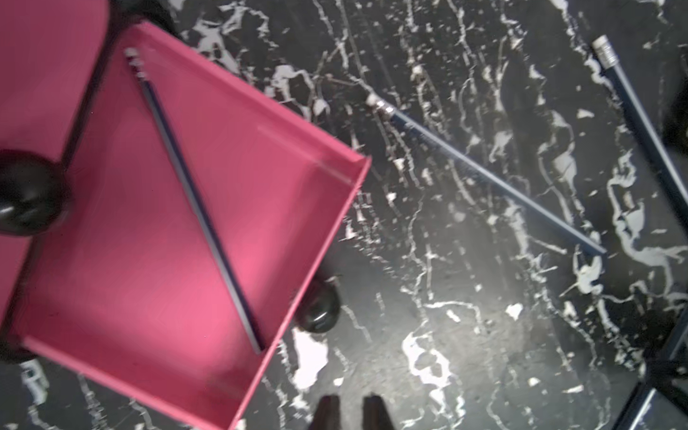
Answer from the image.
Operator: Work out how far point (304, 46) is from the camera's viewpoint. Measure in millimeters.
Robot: around 215 millimeters
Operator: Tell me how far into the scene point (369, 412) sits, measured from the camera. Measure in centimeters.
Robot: around 7.9 centimeters
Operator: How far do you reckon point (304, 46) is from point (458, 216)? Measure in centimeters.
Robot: around 14.6 centimeters
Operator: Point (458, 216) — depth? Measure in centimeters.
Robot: around 21.4 centimeters
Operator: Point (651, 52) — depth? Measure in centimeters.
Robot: around 21.3 centimeters
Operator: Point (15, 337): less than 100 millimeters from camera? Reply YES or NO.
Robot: NO
